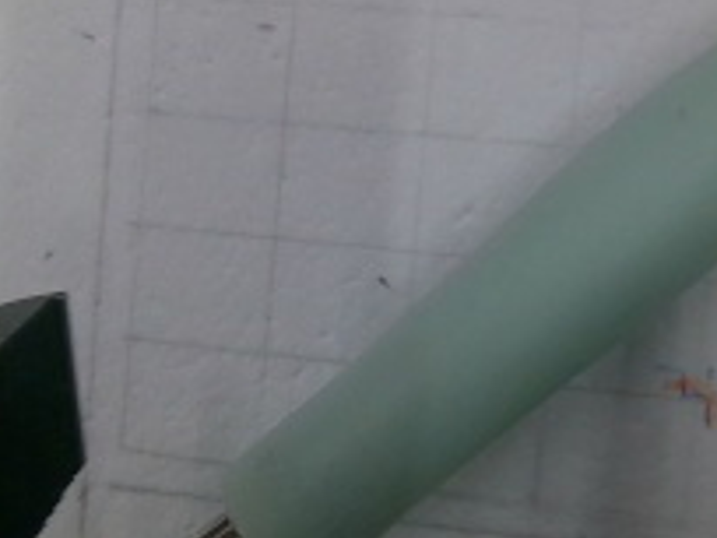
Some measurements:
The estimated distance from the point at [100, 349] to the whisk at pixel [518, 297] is 75 mm.
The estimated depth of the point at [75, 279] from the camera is 135 mm.
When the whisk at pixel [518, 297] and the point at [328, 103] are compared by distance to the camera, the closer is the whisk at pixel [518, 297].
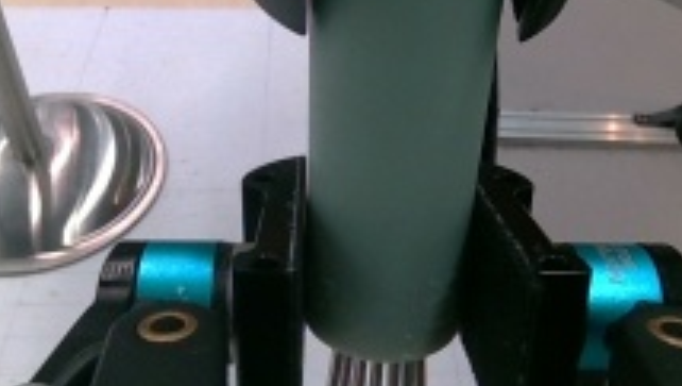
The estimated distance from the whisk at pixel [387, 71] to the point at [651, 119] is 1518 mm.
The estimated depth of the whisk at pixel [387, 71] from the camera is 78 mm.
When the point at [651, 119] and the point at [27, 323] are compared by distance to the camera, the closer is the point at [27, 323].
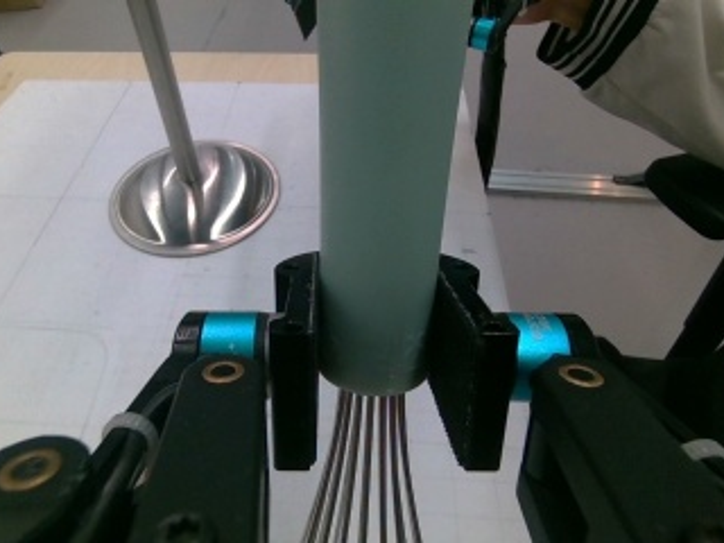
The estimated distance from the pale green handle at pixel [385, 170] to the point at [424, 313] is 29 mm.
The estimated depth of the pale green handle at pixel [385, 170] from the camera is 78 mm.
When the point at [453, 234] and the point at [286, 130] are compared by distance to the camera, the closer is the point at [453, 234].
